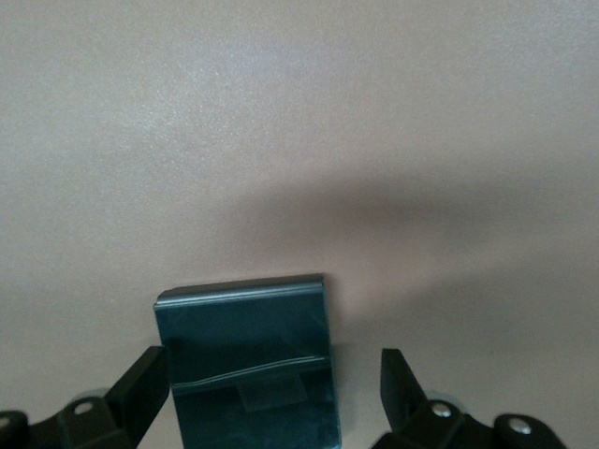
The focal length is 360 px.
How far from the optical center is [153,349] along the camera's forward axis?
0.14 m

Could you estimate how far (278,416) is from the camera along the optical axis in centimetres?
15.6

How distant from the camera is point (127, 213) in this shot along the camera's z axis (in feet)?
0.53

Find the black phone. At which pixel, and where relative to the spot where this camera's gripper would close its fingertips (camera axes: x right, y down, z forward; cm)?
(248, 347), offset (-1.2, -0.9, -1.2)

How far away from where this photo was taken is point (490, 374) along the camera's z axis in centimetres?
16.8

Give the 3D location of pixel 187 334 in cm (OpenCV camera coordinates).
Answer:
(-4.8, 4.5, 15.1)

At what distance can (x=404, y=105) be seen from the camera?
0.491 ft

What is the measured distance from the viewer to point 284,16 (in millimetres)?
145

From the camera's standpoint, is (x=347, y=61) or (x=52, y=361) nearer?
(x=347, y=61)

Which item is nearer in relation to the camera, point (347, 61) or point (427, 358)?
point (347, 61)

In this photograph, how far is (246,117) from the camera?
152 mm

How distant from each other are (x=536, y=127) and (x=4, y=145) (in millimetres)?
228

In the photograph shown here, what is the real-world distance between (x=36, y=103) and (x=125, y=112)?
0.128 feet

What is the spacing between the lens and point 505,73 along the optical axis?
0.15 m

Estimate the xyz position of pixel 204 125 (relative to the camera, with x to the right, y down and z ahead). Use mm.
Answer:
(-41, -42, 153)

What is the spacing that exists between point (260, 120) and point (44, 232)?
110 millimetres

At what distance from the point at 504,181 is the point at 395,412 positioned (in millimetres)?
104
